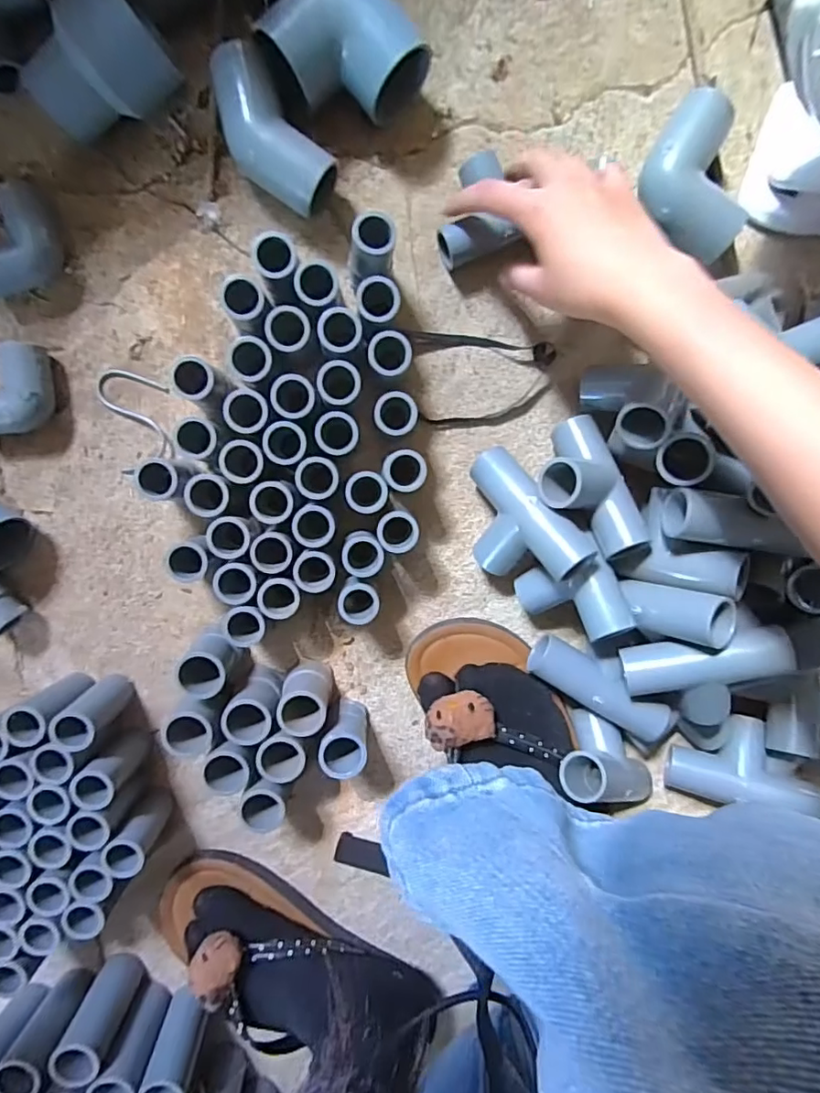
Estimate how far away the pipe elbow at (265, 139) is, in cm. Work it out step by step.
Edge pixels: (212, 54), (315, 205)
Real span ≈ 12.1 cm
Span in pixels = √((315 - 212)² + (205 - 54)²) = 183 px
Focal length ≈ 540 px
Depth = focal length × real span / span in pixels = 540 × 12.1 / 183 = 35.7 cm
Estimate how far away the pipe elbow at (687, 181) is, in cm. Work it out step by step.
Edge pixels: (690, 91), (711, 265)
Real span ≈ 12.5 cm
Span in pixels = √((711 - 690)² + (265 - 91)²) = 175 px
Depth = focal length × real span / span in pixels = 540 × 12.5 / 175 = 38.6 cm
